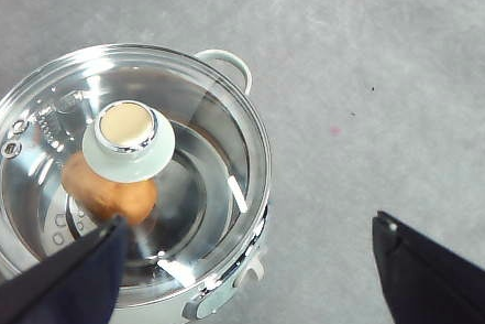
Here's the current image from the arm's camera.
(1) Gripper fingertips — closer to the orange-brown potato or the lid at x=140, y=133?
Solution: the lid
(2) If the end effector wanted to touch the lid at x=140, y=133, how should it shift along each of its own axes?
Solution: left: 0.082 m, then down: 0.061 m, then forward: 0.232 m
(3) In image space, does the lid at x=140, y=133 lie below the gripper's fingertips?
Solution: no
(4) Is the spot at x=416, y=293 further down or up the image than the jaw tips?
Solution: down
